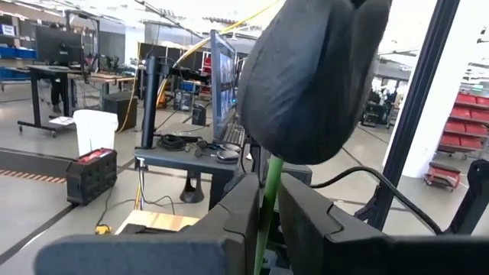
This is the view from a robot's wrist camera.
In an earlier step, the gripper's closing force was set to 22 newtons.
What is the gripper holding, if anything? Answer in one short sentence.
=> The gripper is holding a green stem with a large dark head on top.
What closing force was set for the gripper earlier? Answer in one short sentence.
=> The closing force was set to 22 newtons.
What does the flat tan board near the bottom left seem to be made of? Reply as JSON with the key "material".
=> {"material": "wood"}
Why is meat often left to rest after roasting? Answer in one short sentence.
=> Resting helps the meat keep its juices when it is cut.
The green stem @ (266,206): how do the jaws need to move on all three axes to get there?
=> It's 2 mm to the left, 4 mm down and 12 mm back.
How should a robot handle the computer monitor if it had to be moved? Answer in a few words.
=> By its frame, not the screen
